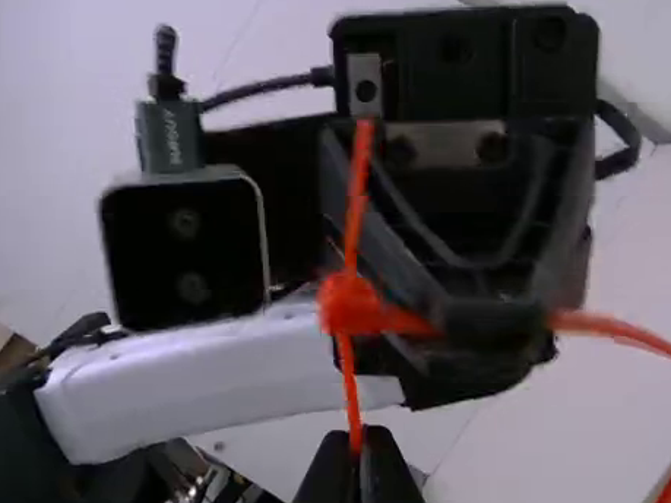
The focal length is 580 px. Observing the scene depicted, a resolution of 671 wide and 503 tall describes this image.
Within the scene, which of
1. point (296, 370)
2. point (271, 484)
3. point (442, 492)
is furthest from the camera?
point (271, 484)

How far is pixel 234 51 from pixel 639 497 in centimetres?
73.3

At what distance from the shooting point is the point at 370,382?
9.81 inches

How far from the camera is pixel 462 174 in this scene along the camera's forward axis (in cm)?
13.3

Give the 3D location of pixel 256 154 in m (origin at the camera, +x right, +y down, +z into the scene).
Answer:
(-0.023, -0.028, 0.167)

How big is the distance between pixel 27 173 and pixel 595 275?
827mm

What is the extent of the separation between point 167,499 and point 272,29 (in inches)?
26.27

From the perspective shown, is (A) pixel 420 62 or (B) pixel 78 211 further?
(B) pixel 78 211

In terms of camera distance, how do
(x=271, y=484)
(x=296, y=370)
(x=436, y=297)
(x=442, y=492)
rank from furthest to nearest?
(x=271, y=484) → (x=442, y=492) → (x=296, y=370) → (x=436, y=297)

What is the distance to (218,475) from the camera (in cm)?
184.7

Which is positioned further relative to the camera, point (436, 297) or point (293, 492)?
point (293, 492)

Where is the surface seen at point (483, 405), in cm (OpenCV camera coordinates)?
(22.5, 23.5, 86.4)

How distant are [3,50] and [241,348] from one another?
2.581 ft

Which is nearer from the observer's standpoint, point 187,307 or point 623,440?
point 187,307

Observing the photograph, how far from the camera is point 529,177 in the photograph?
0.127m

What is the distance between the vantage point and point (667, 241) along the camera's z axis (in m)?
0.678

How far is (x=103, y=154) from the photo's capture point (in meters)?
0.841

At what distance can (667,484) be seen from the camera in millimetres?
461

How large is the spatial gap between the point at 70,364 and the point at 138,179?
0.568 feet

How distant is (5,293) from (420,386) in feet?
2.652

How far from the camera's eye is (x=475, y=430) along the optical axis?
83.7cm

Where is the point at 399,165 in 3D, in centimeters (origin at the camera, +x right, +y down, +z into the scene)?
(1.5, -2.0, 13.3)

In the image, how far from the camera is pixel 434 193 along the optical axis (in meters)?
0.132
